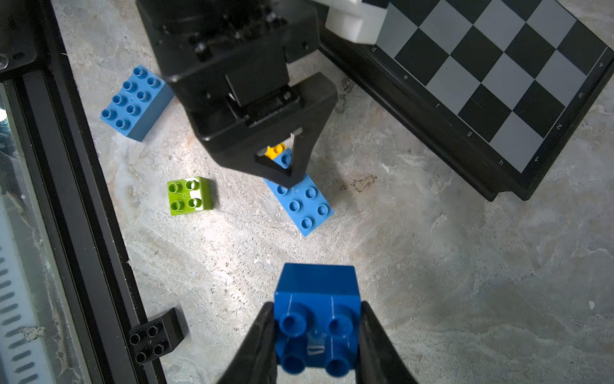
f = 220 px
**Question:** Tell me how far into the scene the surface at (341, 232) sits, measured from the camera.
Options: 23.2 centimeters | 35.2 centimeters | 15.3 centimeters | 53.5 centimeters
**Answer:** 23.2 centimeters

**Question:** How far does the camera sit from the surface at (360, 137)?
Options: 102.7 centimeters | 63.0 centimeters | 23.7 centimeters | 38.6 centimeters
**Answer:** 23.7 centimeters

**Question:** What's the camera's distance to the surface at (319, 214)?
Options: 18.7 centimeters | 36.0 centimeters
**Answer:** 18.7 centimeters

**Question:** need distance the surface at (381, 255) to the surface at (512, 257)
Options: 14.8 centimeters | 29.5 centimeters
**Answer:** 14.8 centimeters

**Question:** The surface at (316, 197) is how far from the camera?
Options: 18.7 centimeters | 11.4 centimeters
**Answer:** 18.7 centimeters

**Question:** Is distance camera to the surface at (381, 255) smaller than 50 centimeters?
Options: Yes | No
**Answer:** Yes

